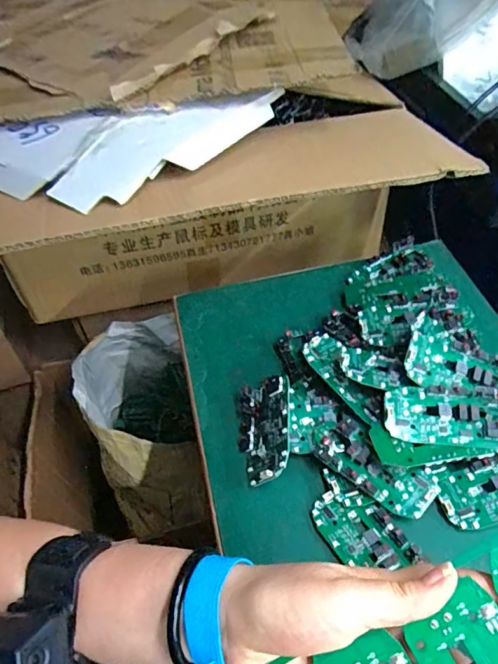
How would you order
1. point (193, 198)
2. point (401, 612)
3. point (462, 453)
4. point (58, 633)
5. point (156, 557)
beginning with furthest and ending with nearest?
1. point (193, 198)
2. point (462, 453)
3. point (156, 557)
4. point (58, 633)
5. point (401, 612)

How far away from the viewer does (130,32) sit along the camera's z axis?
0.573m

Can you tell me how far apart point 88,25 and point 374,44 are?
321 mm

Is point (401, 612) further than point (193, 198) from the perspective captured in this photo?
No

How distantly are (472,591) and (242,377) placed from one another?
0.876 feet

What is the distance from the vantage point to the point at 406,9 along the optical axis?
0.579m

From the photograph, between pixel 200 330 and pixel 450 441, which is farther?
pixel 200 330

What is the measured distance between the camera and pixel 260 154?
0.508m

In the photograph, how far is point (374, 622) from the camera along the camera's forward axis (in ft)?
0.602

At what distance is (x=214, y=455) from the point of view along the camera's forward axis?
14.49 inches

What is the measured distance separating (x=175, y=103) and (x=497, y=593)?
47.2 cm

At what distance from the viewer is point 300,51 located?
1.826 feet

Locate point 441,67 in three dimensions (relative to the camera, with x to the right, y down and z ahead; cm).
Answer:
(22.8, -29.1, 61.2)

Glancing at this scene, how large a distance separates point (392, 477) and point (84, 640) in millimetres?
225

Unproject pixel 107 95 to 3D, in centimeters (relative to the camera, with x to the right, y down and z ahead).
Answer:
(-12.0, -19.4, 48.0)

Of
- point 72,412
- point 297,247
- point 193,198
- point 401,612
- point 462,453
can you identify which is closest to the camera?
point 401,612

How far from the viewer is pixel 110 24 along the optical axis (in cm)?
58.4

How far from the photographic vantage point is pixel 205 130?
48.1 centimetres

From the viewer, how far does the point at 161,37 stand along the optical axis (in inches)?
22.52

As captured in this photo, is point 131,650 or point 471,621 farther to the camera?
point 131,650

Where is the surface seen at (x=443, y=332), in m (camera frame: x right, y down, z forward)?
(0.165, 0.007, 0.394)

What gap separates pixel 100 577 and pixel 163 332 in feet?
1.611

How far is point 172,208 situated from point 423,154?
10.45 inches
